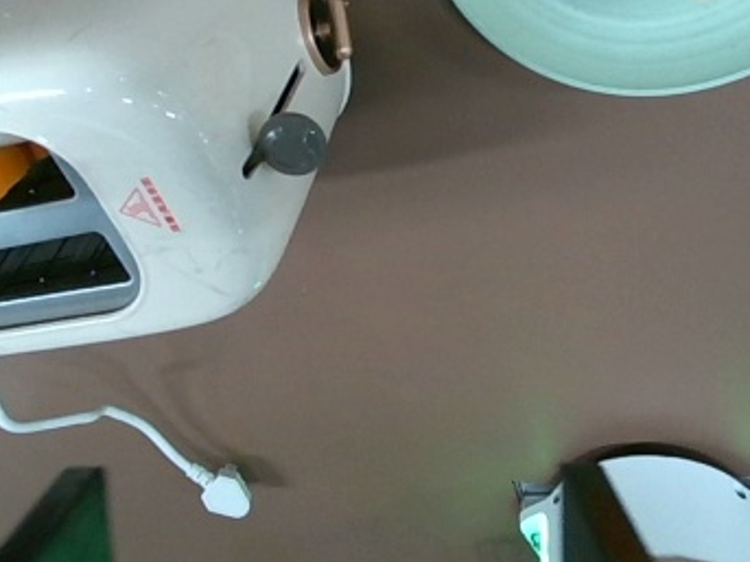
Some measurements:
Which horizontal side of the robot's hand does the toaster occupy in the photo? Format: JSON

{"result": "left"}

Would the gripper's fingertips be short of the toaster after a 2 inches push forward? Format: JSON

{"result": true}

Should the gripper go up or down in the frame to approach the toaster? Format: JSON

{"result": "up"}

